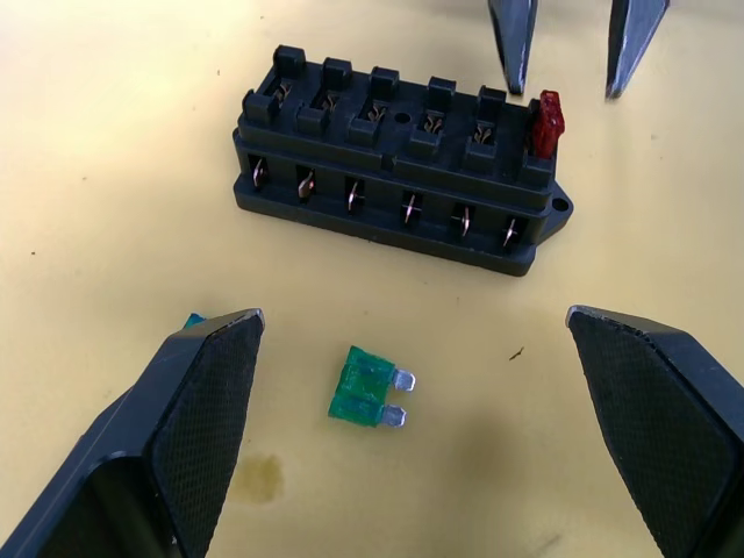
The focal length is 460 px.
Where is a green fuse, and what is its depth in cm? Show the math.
Location: (367, 374)
Opposite edges: (363, 424), (385, 359)
Span in pixels = √((385 - 363)² + (424 - 359)²) = 69 px
Real span ≈ 1.7 cm
Depth = focal length × real span / span in pixels = 460 × 1.7 / 69 = 11.3 cm
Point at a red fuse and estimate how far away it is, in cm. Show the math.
Location: (549, 127)
Opposite edges: (542, 157), (556, 93)
Span in pixels = √((556 - 542)² + (157 - 93)²) = 66 px
Real span ≈ 1.8 cm
Depth = focal length × real span / span in pixels = 460 × 1.8 / 66 = 12.5 cm
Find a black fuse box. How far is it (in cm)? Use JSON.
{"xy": [427, 169], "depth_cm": 12.4}
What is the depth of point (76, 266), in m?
0.135
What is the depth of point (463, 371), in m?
0.120
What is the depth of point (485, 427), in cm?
11.1
